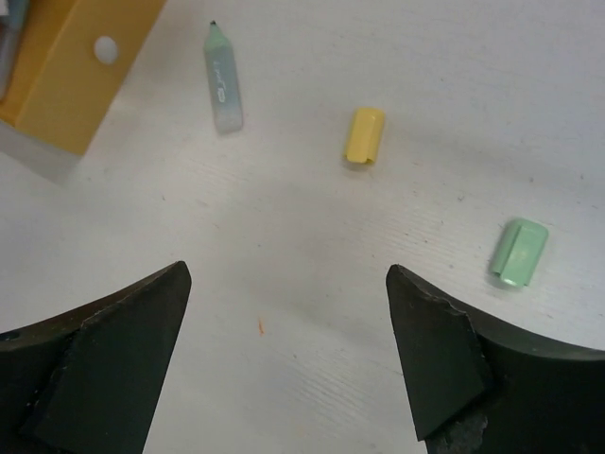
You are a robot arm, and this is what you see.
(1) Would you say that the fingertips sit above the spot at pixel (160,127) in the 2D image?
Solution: No.
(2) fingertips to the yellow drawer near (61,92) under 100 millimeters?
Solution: No.
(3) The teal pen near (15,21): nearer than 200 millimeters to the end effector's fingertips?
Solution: No.
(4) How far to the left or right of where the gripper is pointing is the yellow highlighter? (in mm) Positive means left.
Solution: -49
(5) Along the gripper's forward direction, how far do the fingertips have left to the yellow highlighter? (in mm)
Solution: 140
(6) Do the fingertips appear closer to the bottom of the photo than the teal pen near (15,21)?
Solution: Yes.
